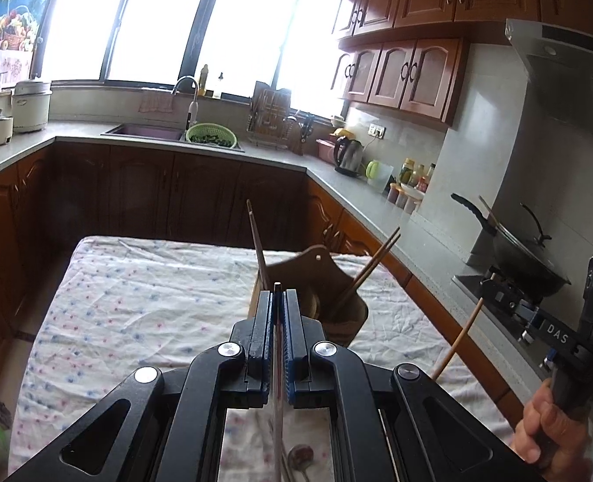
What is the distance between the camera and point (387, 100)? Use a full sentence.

As far as I can tell, point (387, 100) is 124cm from the camera.

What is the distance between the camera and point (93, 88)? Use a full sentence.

As far as I can tell, point (93, 88) is 124cm from the camera.

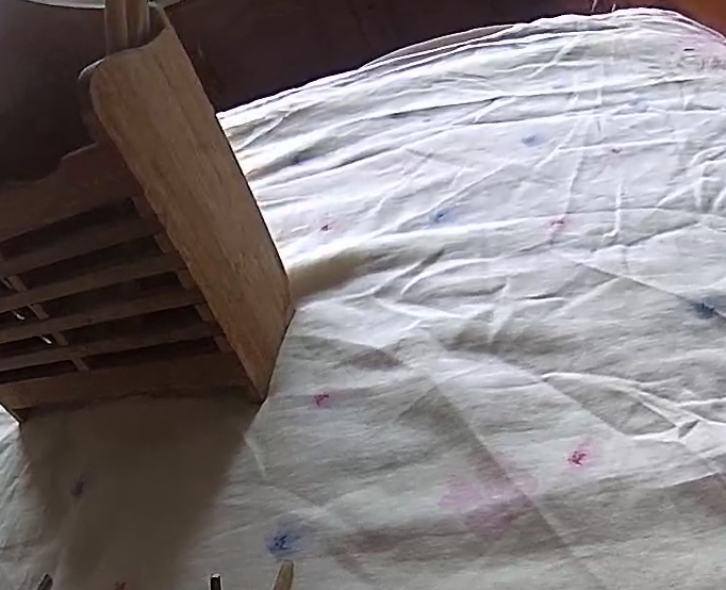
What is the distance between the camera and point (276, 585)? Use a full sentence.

As far as I can tell, point (276, 585) is 18cm from the camera.

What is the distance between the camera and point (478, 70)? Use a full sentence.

As far as I can tell, point (478, 70) is 44cm from the camera.

